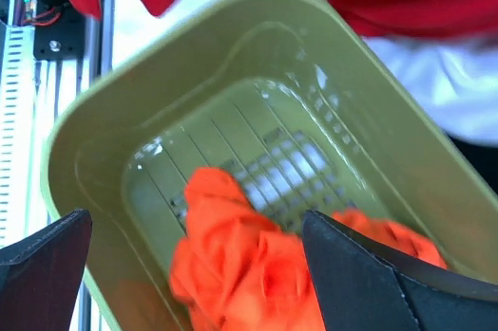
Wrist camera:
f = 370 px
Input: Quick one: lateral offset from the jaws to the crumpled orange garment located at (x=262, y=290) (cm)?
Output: right by 5.4 cm
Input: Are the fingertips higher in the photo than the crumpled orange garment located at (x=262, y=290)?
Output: yes
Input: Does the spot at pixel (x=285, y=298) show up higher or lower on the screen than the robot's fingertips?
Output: lower
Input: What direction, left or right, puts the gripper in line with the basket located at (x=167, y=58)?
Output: left
